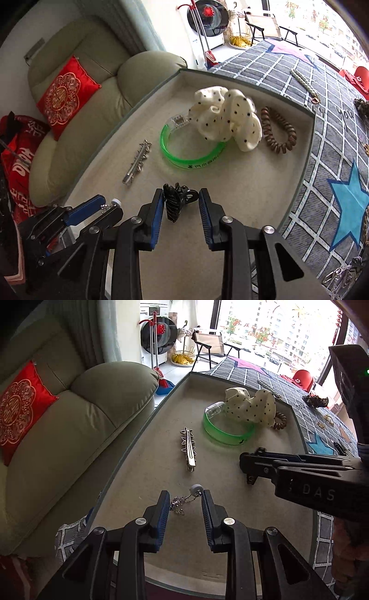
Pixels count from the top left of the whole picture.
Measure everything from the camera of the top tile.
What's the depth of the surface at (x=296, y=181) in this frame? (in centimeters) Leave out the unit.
11.0
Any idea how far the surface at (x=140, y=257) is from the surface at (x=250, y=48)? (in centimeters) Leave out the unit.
46.9
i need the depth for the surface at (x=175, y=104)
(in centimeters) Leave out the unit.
19.9
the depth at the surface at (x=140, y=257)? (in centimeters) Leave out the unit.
12.1
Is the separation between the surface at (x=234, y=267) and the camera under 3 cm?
Nope
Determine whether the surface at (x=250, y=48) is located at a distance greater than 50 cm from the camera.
Nope
